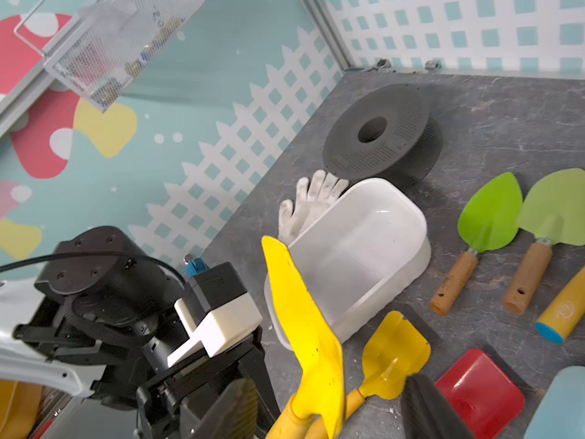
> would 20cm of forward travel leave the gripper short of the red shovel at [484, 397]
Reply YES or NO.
NO
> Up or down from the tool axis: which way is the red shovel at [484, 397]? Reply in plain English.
Move the gripper down.
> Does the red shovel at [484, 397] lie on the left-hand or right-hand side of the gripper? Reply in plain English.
From what I can see, right.
